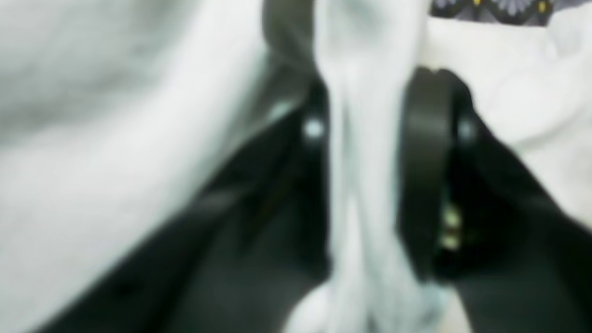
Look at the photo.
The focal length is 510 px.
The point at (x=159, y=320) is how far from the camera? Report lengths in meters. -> 0.061 m
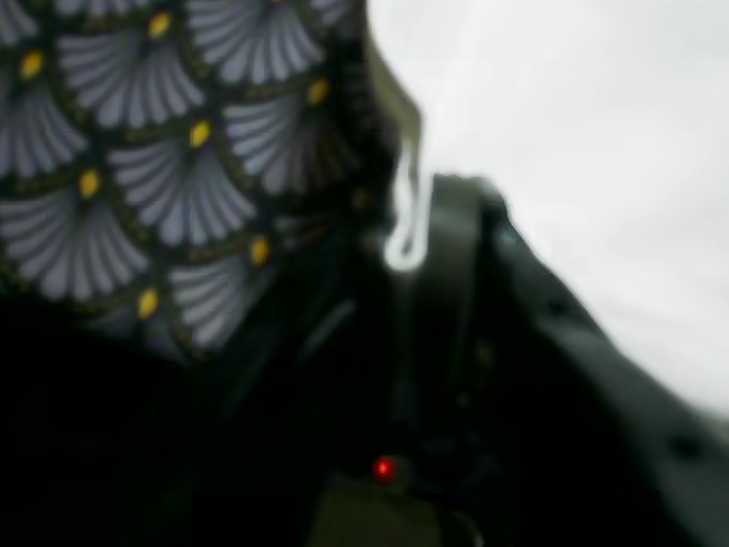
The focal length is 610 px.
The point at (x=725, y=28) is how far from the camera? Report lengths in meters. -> 0.140 m
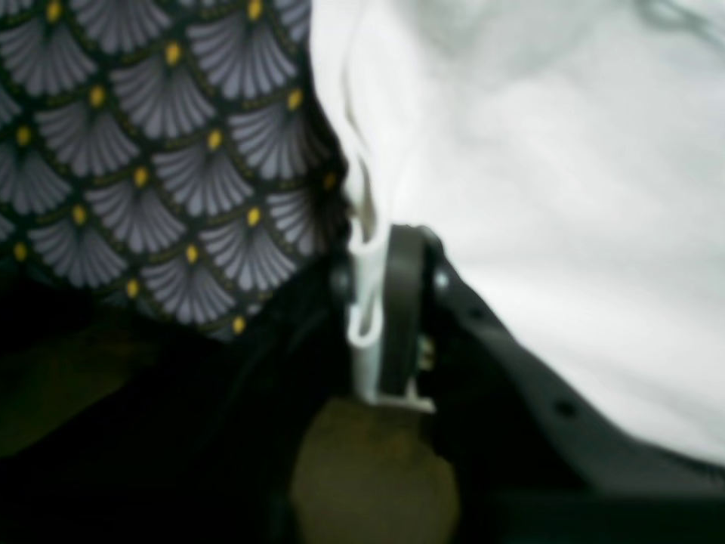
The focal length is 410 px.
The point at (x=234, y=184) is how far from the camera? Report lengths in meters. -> 0.137 m
